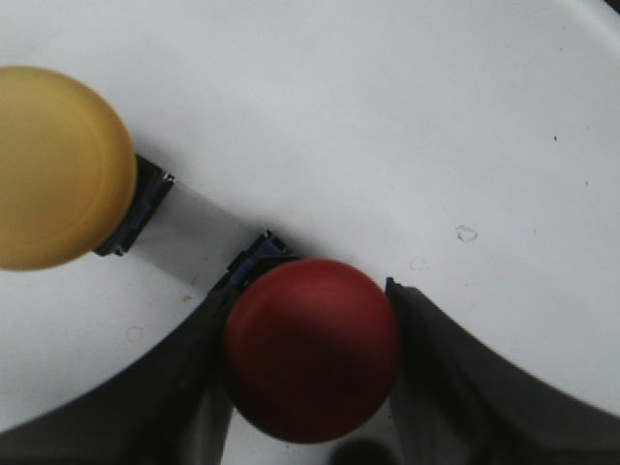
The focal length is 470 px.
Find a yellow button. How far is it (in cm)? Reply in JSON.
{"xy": [68, 159], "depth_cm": 8.8}
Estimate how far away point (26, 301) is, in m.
0.15
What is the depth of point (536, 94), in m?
0.20
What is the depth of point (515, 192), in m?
0.19
